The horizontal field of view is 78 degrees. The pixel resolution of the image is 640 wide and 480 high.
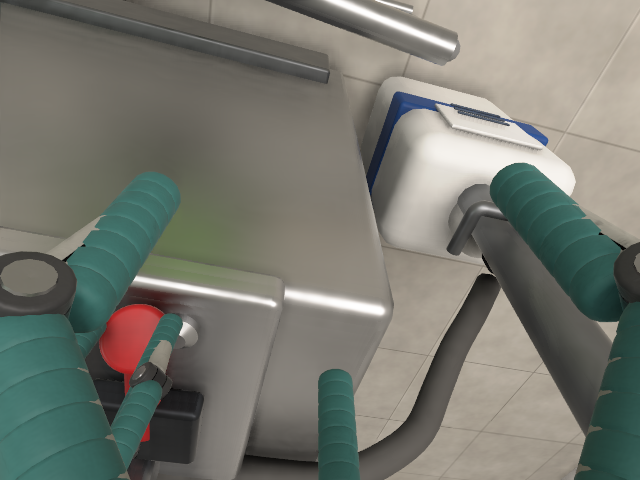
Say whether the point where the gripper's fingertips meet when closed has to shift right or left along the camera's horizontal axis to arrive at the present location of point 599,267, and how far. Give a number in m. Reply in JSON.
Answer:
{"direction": "right", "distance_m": 0.046}

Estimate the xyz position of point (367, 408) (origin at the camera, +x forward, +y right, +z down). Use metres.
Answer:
(1.908, 0.228, 0.810)

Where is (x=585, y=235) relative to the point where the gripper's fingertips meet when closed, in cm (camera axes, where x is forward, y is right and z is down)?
(-5.1, 4.8, -0.9)

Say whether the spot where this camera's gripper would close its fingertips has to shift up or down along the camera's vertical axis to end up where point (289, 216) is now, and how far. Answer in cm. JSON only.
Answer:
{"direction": "up", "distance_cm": 3.2}

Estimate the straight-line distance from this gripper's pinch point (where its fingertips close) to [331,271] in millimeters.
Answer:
216

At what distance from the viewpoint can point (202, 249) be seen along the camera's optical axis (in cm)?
32.8

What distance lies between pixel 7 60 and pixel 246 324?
56.0cm

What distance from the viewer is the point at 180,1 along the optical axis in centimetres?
93.6

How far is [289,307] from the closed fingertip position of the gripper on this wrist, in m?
0.199

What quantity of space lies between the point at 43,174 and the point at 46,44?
430 millimetres

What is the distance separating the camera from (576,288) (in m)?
0.075

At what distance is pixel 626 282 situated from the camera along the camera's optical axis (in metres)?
0.066

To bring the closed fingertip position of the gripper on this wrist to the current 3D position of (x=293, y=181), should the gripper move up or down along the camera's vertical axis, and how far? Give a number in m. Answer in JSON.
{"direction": "up", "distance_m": 0.077}

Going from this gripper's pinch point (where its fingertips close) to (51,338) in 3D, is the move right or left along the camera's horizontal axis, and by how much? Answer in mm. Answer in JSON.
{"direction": "left", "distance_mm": 47}

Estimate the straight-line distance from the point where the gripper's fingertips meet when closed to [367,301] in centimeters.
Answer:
20.7

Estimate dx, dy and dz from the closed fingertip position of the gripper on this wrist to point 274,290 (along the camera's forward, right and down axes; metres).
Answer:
(0.151, -0.037, 0.027)

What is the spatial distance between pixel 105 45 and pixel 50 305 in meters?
0.818

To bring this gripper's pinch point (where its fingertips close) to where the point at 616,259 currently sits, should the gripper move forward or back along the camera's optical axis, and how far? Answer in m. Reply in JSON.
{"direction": "back", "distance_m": 0.059}

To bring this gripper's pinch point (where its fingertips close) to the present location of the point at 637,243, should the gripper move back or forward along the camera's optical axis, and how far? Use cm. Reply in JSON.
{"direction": "back", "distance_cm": 5.9}

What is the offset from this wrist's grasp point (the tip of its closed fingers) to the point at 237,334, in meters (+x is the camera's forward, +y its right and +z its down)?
(0.158, -0.065, 0.060)
